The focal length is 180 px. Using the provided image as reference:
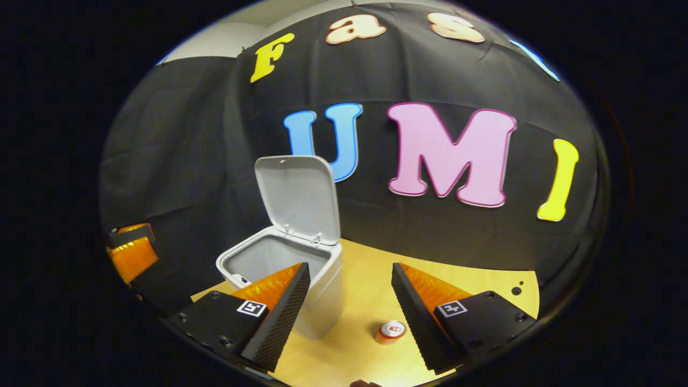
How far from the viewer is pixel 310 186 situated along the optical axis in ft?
0.969

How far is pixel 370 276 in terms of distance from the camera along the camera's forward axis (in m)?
0.576

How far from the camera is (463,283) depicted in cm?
45.2

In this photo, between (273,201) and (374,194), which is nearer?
(273,201)

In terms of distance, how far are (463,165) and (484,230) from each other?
260mm

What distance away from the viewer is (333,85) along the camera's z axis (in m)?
0.452

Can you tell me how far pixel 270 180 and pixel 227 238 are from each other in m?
0.699

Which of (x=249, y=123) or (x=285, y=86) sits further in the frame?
(x=249, y=123)

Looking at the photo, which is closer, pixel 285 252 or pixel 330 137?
pixel 285 252

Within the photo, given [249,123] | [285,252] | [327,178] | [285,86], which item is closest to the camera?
[327,178]

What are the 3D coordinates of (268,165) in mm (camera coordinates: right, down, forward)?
(-153, -75, 303)

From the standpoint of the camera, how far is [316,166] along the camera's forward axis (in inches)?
10.62

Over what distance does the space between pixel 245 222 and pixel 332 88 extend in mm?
707

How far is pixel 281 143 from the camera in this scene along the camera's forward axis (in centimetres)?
66.2

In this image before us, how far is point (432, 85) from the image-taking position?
335 mm

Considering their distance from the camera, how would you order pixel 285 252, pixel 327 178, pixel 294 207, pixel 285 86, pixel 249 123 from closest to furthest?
pixel 327 178 → pixel 294 207 → pixel 285 252 → pixel 285 86 → pixel 249 123

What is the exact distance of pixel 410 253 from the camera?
63.1 cm

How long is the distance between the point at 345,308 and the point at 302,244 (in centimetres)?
31.7

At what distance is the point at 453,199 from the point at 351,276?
0.468 metres

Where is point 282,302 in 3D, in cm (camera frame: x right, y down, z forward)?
(-3.9, 7.0, 8.0)

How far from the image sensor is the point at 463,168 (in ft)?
1.300

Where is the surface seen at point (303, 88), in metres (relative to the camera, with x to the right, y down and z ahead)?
(-0.161, -0.468, 0.499)

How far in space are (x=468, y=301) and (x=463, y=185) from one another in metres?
0.460
